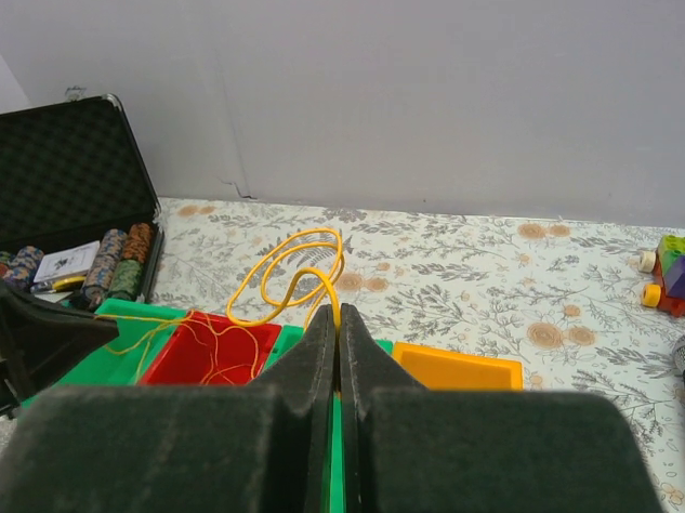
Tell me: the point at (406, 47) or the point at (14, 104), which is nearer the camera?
The point at (406, 47).
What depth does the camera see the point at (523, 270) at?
23 in.
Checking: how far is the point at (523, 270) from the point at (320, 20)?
17 in.
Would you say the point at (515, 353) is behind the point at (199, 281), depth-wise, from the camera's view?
No.
